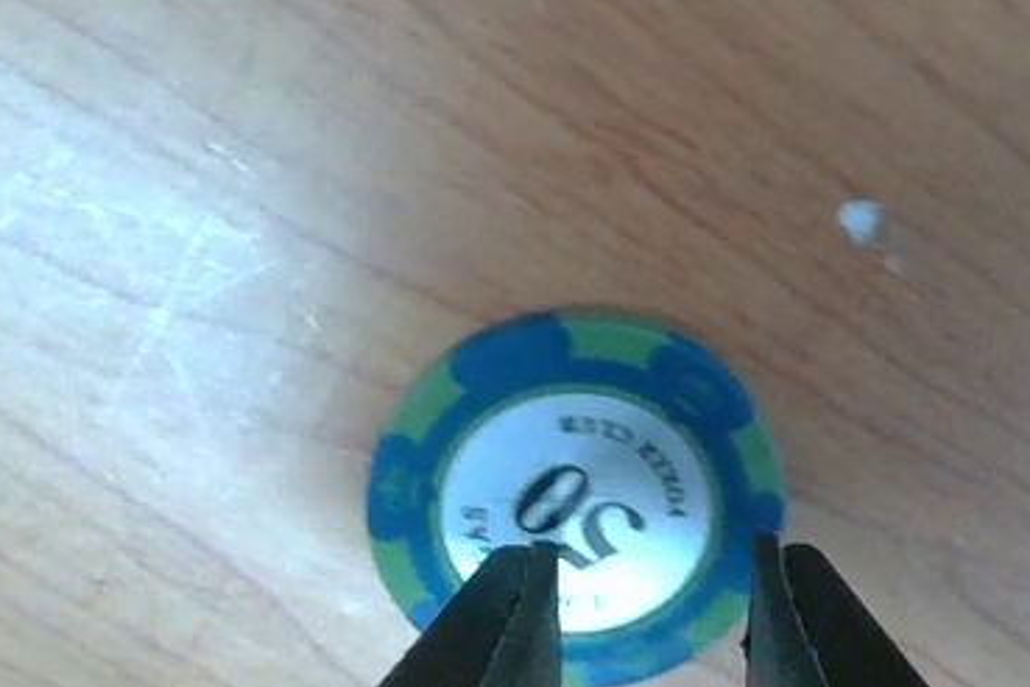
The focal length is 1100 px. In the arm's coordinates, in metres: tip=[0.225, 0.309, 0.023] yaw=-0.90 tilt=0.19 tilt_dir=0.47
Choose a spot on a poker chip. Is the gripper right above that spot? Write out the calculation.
Poker chip: at (598, 437)
Where the gripper would land: (649, 542)
Gap right in the image ≈ -0.004 m
Gap up in the image ≈ 0.011 m
Image right, in the arm's axes = (cos(yaw), sin(yaw)) = (cos(-0.90), sin(-0.90)) = (0.622, -0.783)
Image up, in the arm's axes = (-sin(yaw), cos(yaw)) = (0.783, 0.622)
Move = gap right * image right + gap up * image up = -0.004 * (0.622, -0.783) + 0.011 * (0.783, 0.622) = (0.006, 0.010) m
Goal = tip + move = (0.225, 0.309) + (0.006, 0.010) = (0.231, 0.319) m
Length of the move = sqrt(0.006^2 + 0.010^2) = 0.012 m
Lined up (within 0.02 m)? 0.012 < 0.02, so yes
